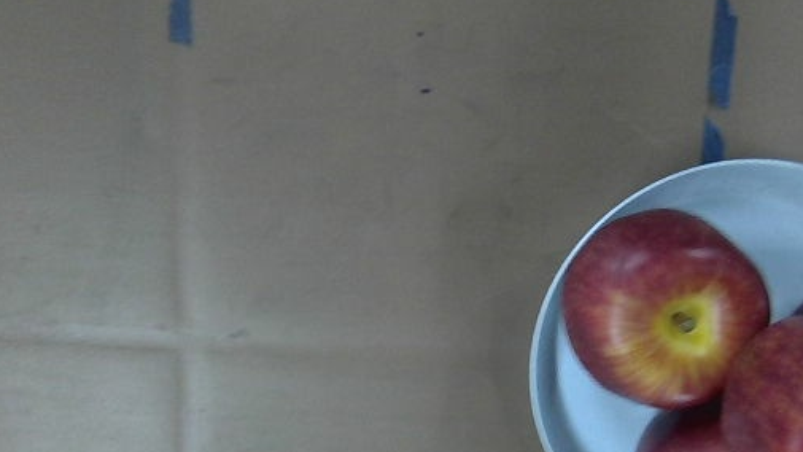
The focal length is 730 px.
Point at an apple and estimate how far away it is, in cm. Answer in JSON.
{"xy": [663, 300], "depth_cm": 26.4}
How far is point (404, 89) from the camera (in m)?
0.32
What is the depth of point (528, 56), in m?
0.32
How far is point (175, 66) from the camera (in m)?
0.32
